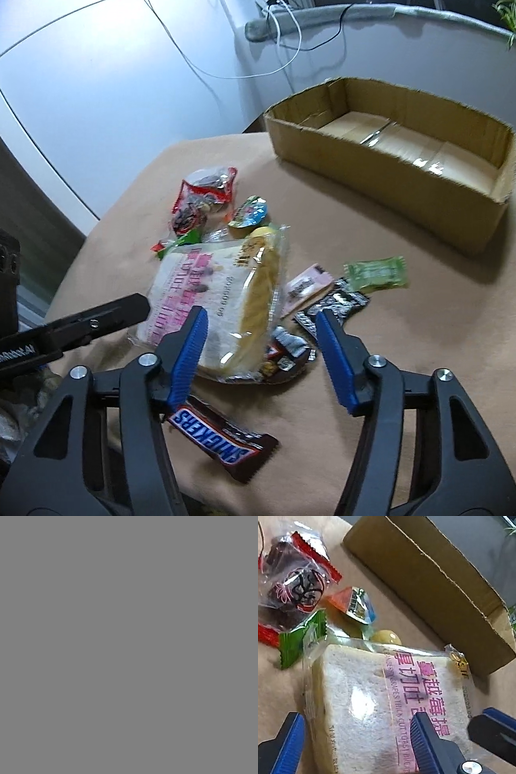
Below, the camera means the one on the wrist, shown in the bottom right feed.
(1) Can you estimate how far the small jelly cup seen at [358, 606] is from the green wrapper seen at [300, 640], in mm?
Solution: 76 mm
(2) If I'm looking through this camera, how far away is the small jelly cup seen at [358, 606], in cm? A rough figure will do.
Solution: 22 cm
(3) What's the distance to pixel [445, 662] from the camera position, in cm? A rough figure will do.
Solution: 18 cm
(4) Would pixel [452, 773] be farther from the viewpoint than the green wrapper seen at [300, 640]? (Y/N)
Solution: N
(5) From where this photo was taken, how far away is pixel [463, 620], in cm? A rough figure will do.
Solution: 29 cm
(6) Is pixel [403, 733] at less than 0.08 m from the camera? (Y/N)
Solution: N
